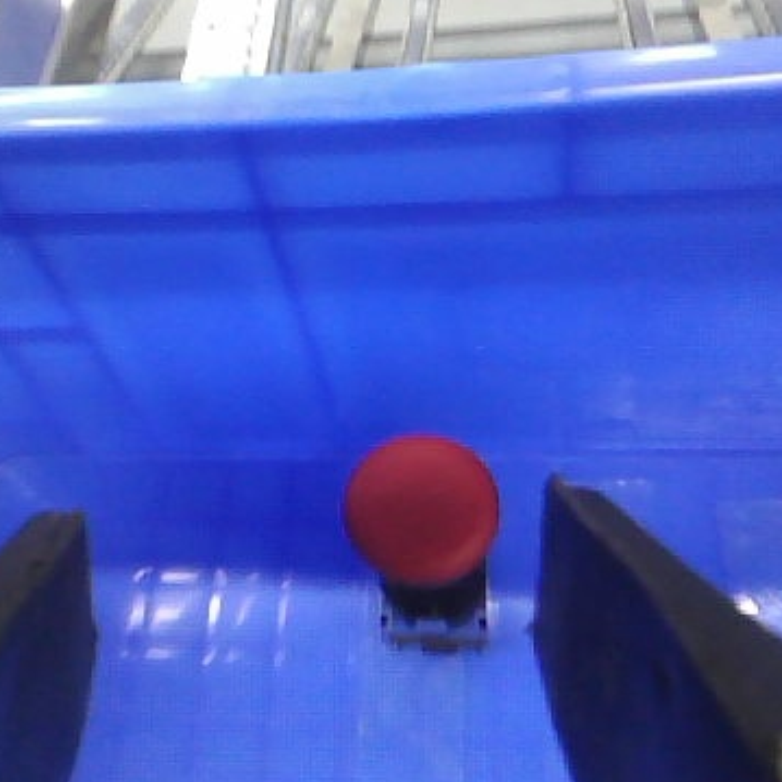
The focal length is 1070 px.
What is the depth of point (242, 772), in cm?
30.6
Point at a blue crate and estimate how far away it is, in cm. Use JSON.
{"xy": [682, 277], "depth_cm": 25.8}
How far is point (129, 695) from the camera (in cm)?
32.3
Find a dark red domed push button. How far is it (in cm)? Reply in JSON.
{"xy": [421, 495], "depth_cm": 26.2}
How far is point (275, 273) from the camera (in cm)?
27.2
